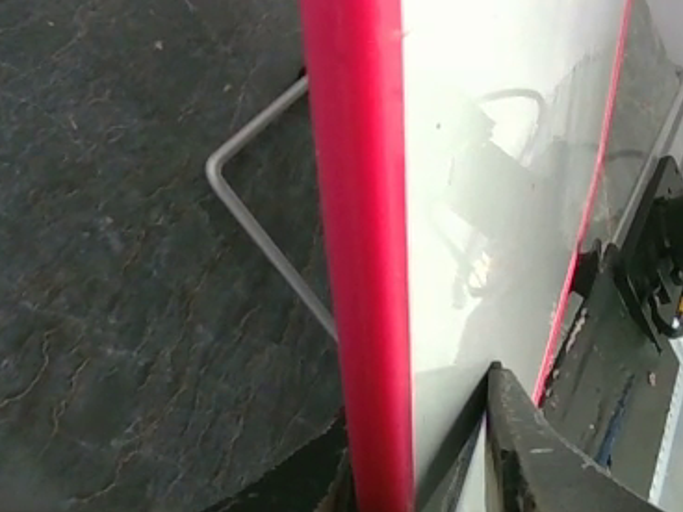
Question: Depth estimate for point [399, 340], please. Give it in millimetres.
Answer: about 71 mm

Question: Distance of point [392, 377] from camera < 90 mm? Answer yes or no.
Answer: yes

Question: Say whether point [88, 277] sits closer to the lens than point [147, 13] does. Answer yes or no.
Answer: yes

